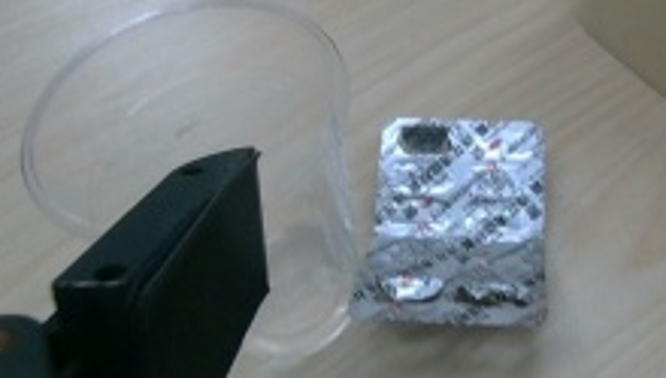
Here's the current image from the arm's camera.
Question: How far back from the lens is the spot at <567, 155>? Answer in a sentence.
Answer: The spot at <567, 155> appears at a camera distance of 233 millimeters.

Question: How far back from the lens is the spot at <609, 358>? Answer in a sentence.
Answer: The spot at <609, 358> appears at a camera distance of 190 millimeters.

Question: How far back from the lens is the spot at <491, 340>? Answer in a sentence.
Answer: The spot at <491, 340> appears at a camera distance of 202 millimeters.

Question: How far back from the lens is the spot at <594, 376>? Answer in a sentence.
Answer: The spot at <594, 376> appears at a camera distance of 189 millimeters.

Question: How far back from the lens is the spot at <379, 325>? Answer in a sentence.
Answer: The spot at <379, 325> appears at a camera distance of 212 millimeters.

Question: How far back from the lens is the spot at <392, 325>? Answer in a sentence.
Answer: The spot at <392, 325> appears at a camera distance of 211 millimeters.

